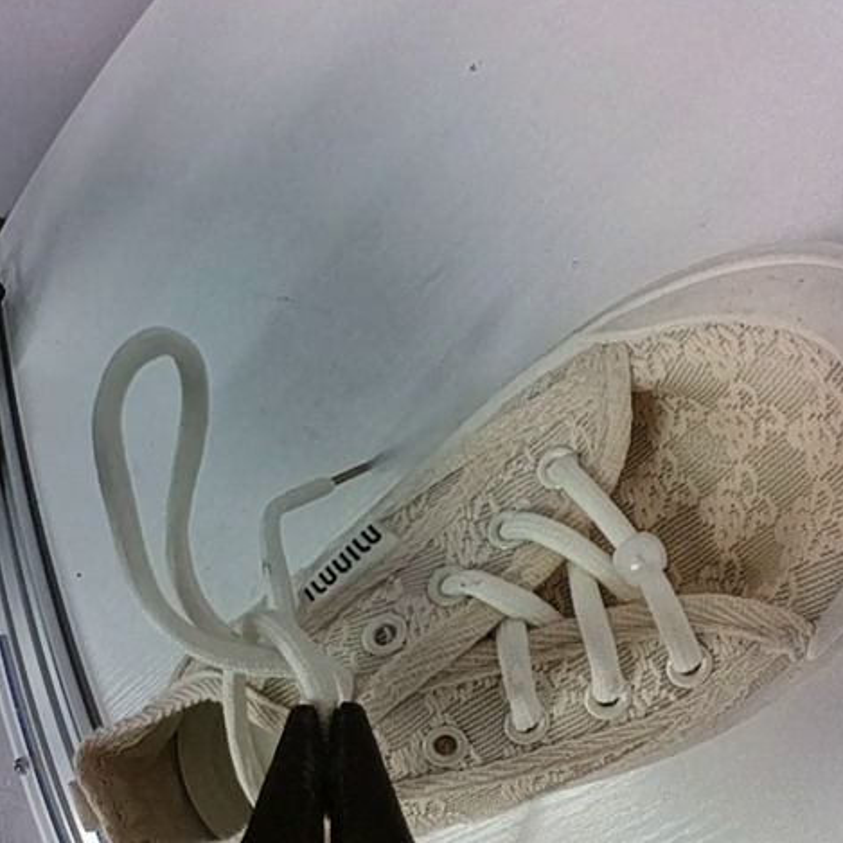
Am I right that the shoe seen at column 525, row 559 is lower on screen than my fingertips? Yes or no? No.
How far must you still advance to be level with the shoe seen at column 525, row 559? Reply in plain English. Depth-wise, along the approach, the shoe seen at column 525, row 559 lies in front of the fingers by 2.5 cm.
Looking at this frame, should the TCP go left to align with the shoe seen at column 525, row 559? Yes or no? no
